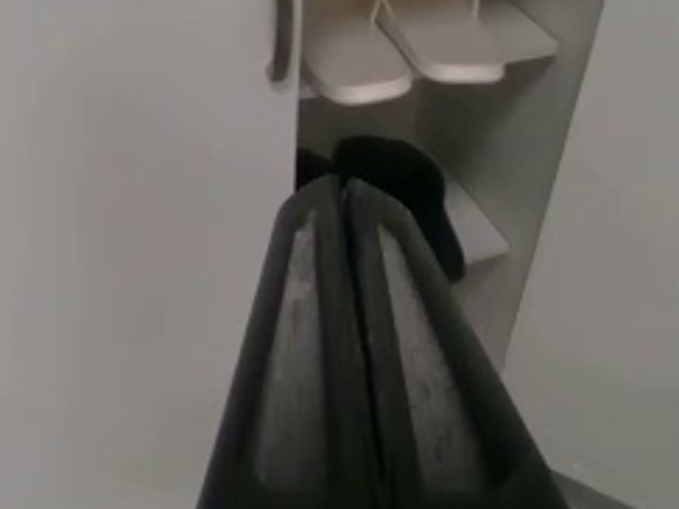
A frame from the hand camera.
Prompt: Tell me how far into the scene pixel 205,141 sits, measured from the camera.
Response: 54.4 centimeters.

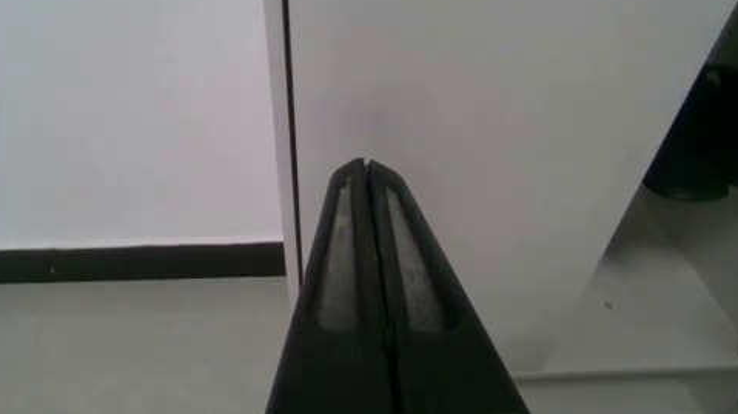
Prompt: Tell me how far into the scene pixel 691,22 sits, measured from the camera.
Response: 28.6 centimeters.

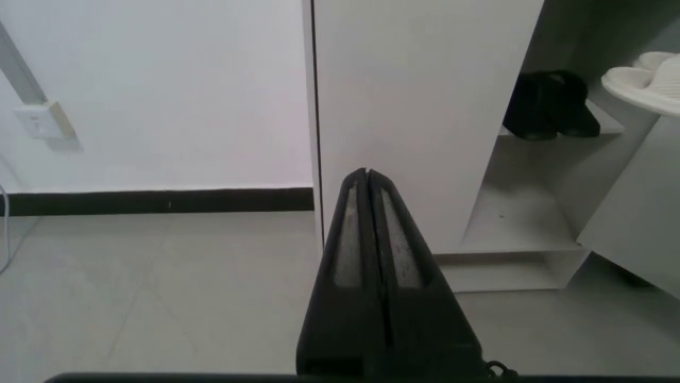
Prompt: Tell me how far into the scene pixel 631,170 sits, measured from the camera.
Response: 51.8 centimeters.

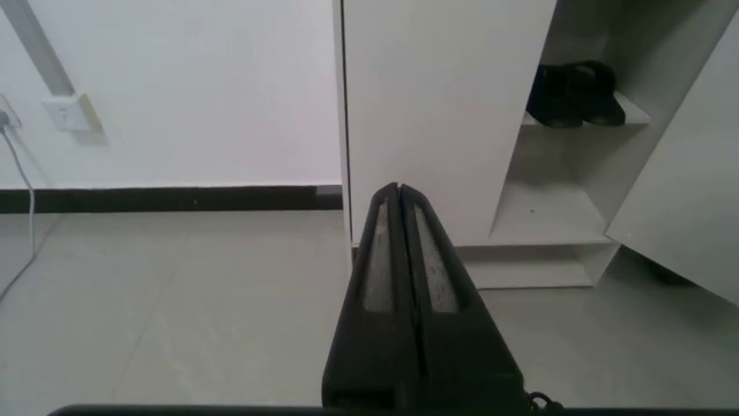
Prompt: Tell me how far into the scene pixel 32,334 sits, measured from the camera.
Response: 70.1 centimeters.

